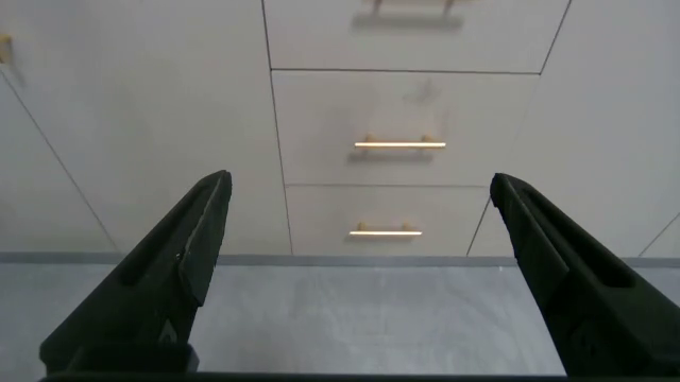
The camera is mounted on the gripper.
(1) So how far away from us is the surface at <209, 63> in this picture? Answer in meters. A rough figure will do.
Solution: 0.52m
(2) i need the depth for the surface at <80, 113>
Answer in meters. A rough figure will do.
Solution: 0.58m
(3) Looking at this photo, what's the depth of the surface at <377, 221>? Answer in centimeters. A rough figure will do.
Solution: 78cm
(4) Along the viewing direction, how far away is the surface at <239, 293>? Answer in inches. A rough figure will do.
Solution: 32in
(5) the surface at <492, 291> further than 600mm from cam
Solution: yes
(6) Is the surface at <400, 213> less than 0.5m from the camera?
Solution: no
